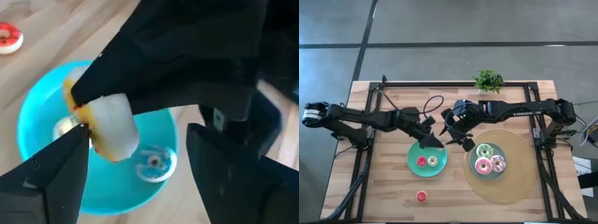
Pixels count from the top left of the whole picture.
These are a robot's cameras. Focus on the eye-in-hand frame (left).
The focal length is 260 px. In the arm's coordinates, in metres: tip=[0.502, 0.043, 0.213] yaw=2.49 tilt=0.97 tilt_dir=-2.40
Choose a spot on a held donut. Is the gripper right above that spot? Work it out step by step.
Held donut: pixel (108, 130)
Going straight down, the gripper lands at: (139, 143)
Error right in the picture: about -0.015 m
Error up in the picture: about 0.001 m
Picture right, in the arm's axes = (cos(yaw), sin(yaw)) = (cos(2.49), sin(2.49)) = (-0.795, 0.606)
Picture up, in the arm's axes = (-sin(yaw), cos(yaw)) = (-0.606, -0.795)
Move = error right * picture right + error up * picture up = -0.015 * (-0.795, 0.606) + 0.001 * (-0.606, -0.795) = (0.011, -0.010) m
New position = tip + move = (0.502, 0.043) + (0.011, -0.010) = (0.513, 0.033) m
Distance to move = sqrt(0.011^2 + (-0.010)^2) = 0.015 m
Lined up (within 0.02 m)? 0.015 < 0.02, so yes
